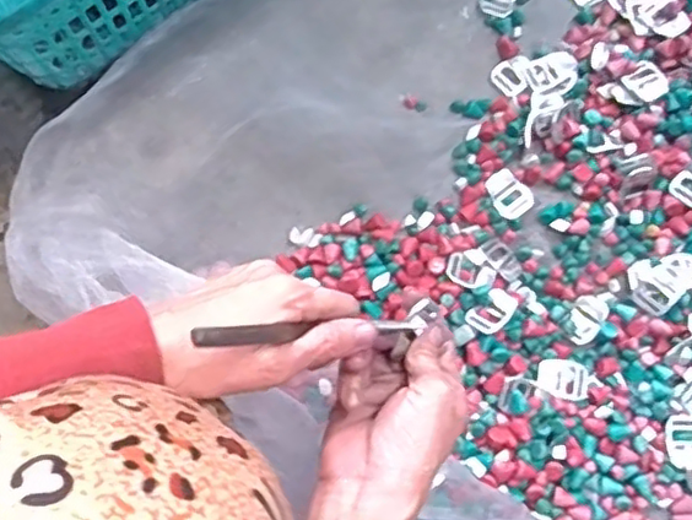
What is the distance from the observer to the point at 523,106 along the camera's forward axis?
626mm

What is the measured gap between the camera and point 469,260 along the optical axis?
1.934 ft

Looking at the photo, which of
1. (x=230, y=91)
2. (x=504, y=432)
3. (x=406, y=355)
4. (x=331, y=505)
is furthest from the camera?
(x=230, y=91)

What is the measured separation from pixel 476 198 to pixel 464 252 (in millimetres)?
51

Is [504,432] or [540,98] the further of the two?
[540,98]

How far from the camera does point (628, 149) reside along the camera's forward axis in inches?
24.09

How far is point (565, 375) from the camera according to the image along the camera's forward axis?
0.569 m

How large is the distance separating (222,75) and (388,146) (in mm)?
153

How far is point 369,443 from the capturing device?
37.0cm

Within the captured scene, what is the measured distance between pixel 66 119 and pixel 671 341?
0.509 metres

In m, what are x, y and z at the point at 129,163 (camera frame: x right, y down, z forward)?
(-0.182, -0.081, 0.620)

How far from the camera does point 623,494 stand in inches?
21.45

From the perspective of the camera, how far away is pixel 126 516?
0.138 metres

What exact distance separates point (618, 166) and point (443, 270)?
0.555 ft

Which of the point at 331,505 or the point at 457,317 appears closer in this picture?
the point at 331,505

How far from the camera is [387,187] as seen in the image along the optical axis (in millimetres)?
601

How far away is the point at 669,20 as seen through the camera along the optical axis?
61.8 centimetres

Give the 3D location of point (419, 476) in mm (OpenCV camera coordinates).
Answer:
(36, 105, 358)

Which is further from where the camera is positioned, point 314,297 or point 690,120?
point 690,120

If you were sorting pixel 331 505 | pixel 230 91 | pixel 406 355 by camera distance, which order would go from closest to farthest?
pixel 331 505 < pixel 406 355 < pixel 230 91

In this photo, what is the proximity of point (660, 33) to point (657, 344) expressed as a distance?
259 millimetres

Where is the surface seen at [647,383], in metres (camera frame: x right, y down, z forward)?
(0.234, 0.096, 0.573)

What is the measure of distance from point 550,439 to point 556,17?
0.366 m
